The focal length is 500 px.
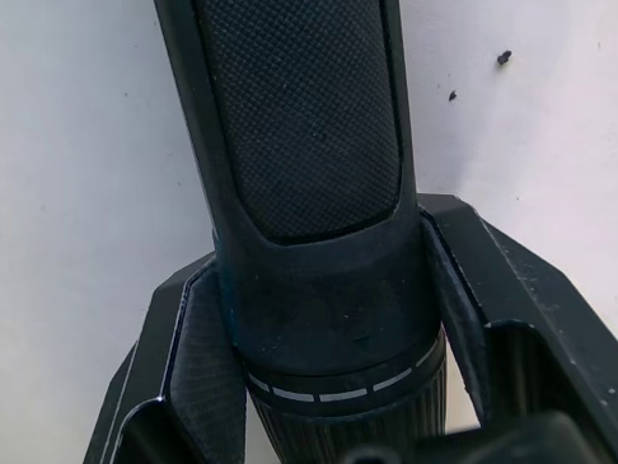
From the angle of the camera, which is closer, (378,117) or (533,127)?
(378,117)

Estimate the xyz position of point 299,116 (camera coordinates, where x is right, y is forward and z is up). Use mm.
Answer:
(-1, 66, 15)

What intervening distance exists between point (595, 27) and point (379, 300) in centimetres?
6.4

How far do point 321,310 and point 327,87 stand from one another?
33 millimetres

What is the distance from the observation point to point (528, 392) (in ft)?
0.213

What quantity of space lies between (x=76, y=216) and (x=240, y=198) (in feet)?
0.167

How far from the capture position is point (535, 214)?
0.350 ft

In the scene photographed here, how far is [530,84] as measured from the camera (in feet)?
0.309

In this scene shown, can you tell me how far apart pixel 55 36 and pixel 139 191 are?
32 millimetres

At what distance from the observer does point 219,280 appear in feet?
0.282

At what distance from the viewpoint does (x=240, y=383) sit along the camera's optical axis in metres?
0.087

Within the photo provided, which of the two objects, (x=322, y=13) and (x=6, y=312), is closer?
(x=322, y=13)

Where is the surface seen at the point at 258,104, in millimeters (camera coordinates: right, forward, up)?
(-7, 66, 17)

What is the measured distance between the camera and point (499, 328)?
63 millimetres

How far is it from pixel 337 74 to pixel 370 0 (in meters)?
0.010

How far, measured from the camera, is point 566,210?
106 millimetres

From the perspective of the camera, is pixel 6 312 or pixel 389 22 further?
pixel 6 312

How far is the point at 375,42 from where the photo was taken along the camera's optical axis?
6.6 centimetres

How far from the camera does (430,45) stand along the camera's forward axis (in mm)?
90

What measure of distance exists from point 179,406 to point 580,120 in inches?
3.49

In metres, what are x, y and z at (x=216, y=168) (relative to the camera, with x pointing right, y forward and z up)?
(-0.013, 0.071, 0.009)
